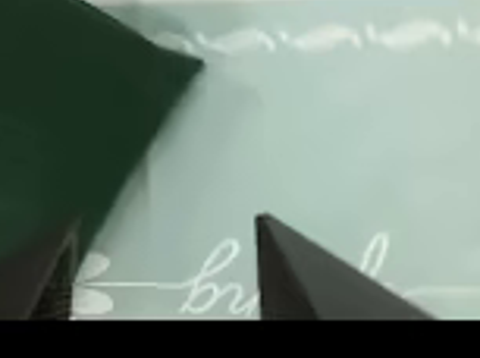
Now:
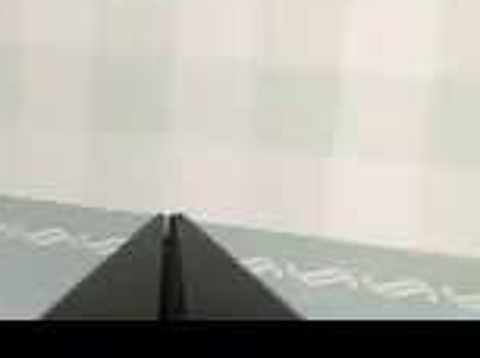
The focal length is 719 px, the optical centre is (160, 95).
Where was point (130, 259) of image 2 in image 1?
on the gripper
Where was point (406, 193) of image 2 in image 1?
out of view
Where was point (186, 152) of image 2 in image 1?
out of view
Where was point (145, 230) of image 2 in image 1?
on the gripper
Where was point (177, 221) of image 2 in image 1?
on the gripper
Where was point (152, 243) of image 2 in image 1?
on the gripper
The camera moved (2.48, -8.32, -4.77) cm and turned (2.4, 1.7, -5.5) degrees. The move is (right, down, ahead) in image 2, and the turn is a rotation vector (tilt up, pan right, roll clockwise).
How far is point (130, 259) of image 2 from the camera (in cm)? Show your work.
Match in image 1: it moves with the camera, so can't triangulate
Estimated depth ≈ 16.0 cm
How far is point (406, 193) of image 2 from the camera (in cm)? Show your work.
Match in image 1: out of view, so can't triangulate
Estimated depth ≈ 34.0 cm
